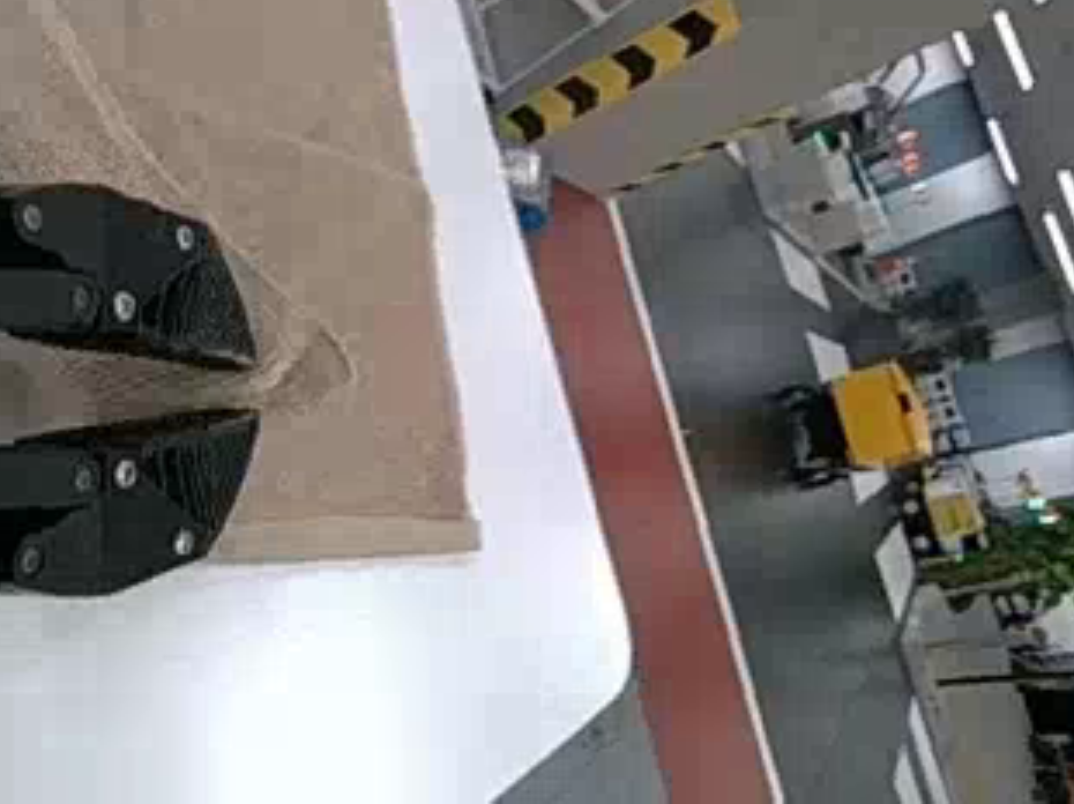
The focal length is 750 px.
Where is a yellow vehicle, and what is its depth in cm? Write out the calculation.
Pixel: (857, 417)
Edges: (846, 379), (865, 467)
Apparent size = √((865 − 846)² + (467 − 379)²) = 90 px
Real size ≈ 51.2 cm
Depth = focal length × real size ÷ apparent size = 750 × 51.2 ÷ 90 = 426.7 cm
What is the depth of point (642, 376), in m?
2.905
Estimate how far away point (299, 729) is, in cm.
27.1
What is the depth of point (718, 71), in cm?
228.8
